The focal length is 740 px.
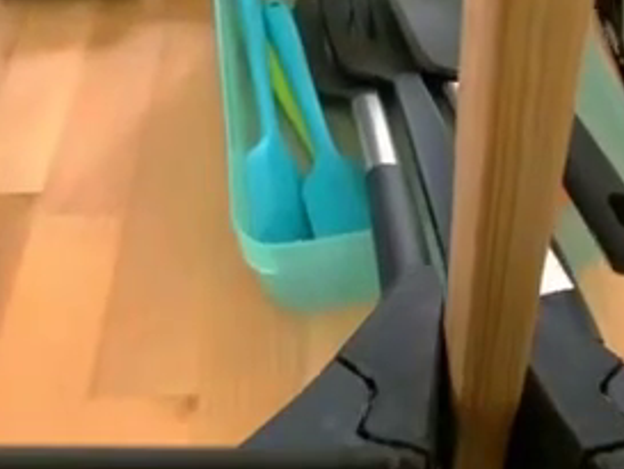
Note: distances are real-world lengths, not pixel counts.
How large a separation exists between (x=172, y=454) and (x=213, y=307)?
12.77 inches

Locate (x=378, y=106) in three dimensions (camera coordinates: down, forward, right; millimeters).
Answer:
(-67, 382, 35)

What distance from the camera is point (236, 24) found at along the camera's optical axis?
42.3cm

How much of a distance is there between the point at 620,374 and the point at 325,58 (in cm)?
38.6

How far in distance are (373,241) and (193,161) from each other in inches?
6.51

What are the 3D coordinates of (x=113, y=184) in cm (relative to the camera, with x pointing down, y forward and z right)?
(-2.8, 40.6, -10.5)

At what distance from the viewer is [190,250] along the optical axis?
37.8 cm

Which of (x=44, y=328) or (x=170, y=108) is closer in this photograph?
(x=44, y=328)

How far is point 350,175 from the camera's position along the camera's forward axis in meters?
0.369

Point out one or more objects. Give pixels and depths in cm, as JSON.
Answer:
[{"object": "thin wooden handle", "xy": [524, 97], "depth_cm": 5.6}]

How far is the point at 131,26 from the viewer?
483mm

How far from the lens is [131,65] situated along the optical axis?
0.461 meters

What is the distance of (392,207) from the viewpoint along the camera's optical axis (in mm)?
288

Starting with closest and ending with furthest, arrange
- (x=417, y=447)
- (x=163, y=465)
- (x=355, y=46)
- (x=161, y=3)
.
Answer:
1. (x=163, y=465)
2. (x=417, y=447)
3. (x=355, y=46)
4. (x=161, y=3)

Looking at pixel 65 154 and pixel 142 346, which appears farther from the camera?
pixel 65 154

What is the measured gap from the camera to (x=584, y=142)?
301 millimetres

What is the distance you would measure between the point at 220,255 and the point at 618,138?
197 millimetres

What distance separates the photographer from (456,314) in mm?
75
